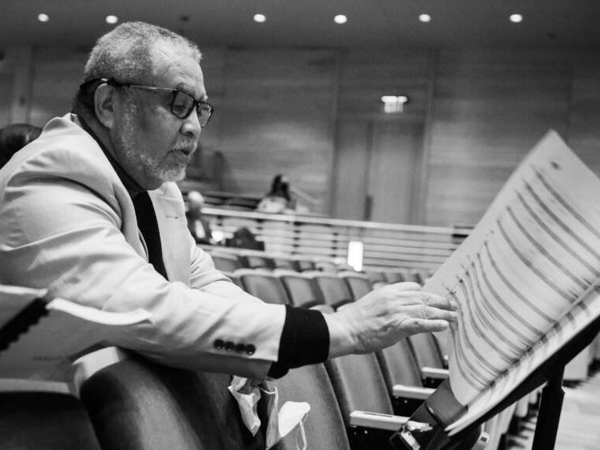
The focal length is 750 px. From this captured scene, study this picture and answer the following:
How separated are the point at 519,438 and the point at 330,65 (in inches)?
366

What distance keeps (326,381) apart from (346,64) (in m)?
11.1

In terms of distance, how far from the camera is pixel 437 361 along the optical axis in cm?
263

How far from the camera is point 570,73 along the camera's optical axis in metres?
11.3

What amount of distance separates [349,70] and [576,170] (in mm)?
11507

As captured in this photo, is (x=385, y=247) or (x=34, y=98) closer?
(x=385, y=247)

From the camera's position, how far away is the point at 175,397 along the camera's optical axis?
0.91m

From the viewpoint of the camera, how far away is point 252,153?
12541mm

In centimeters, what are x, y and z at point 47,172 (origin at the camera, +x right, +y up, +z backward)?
(-35, 7, -102)

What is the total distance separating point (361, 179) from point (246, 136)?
205cm

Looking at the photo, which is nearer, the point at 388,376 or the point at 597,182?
the point at 597,182

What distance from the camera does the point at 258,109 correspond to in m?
12.6

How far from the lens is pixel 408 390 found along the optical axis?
1.86m

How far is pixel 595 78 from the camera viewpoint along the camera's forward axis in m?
11.2

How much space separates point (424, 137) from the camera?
1194cm

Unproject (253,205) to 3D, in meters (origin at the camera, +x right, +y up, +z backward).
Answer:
(-0.70, 0.29, -11.28)

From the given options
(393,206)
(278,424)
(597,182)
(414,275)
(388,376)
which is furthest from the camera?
(393,206)

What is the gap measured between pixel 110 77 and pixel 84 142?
22cm

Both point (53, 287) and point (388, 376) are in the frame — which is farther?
point (388, 376)

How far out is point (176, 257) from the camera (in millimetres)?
1372

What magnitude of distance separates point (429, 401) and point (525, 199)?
33 cm

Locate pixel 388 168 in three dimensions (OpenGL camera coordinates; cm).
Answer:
(144, 92, -1229)

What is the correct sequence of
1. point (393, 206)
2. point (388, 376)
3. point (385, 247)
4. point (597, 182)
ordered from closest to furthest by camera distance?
point (597, 182) → point (388, 376) → point (385, 247) → point (393, 206)
